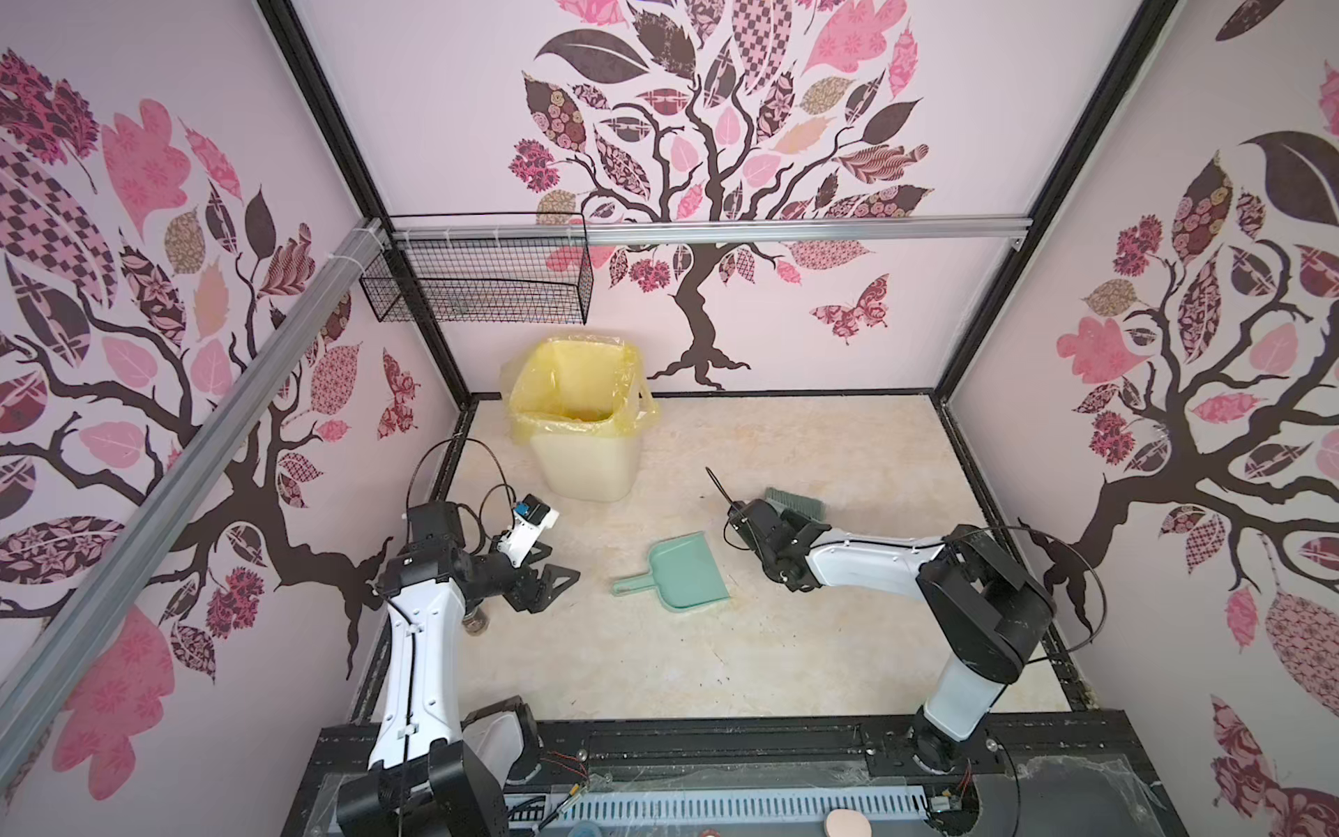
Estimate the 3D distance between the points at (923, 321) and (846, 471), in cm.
39.5
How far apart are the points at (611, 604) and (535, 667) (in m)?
0.159
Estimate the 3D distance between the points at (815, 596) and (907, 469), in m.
0.383
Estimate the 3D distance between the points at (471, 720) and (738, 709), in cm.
39.6
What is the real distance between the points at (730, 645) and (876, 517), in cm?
39.6
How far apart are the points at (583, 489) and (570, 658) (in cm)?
32.3
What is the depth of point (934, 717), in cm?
64.4
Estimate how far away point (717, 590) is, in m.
0.927
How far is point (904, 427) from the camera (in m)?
1.172
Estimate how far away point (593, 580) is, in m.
0.932
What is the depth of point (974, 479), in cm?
113.5
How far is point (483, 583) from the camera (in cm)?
64.8
